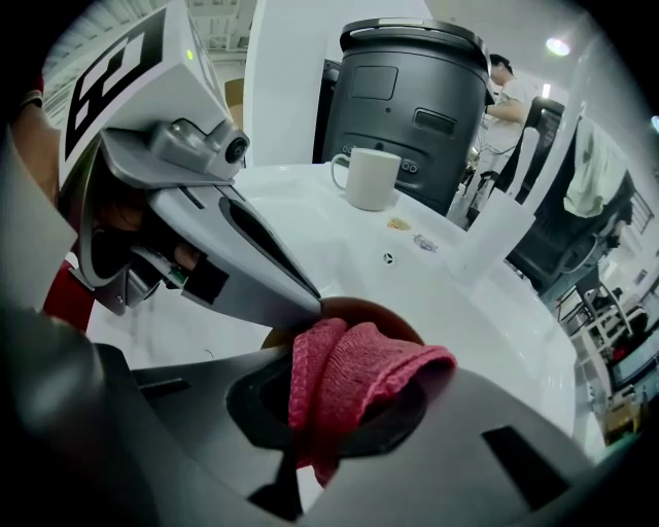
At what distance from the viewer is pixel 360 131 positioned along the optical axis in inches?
17.58

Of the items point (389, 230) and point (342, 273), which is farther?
point (342, 273)

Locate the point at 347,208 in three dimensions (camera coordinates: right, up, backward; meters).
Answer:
(0.030, 0.099, -0.279)

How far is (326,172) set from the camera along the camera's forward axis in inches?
15.29

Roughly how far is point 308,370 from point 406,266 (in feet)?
0.640

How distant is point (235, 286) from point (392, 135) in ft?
1.926

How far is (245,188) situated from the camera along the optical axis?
1.095 feet

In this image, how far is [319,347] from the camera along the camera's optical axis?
73mm

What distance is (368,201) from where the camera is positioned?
25.4cm

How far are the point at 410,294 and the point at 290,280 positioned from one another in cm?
18.9

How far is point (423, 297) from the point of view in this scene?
0.192m

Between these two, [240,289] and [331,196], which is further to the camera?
[331,196]

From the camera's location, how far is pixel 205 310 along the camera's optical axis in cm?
23.0

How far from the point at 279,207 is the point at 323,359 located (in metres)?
0.359

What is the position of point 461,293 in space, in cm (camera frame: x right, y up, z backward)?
(15.8, -3.9, -15.3)

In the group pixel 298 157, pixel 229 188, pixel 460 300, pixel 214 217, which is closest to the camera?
pixel 214 217

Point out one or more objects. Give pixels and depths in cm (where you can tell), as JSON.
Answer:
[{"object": "dark brown bowl", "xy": [384, 312], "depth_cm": 9.3}, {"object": "large dark grey bin", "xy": [413, 94]}, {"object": "folded red cloth", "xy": [351, 376]}]

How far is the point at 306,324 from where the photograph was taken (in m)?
0.095
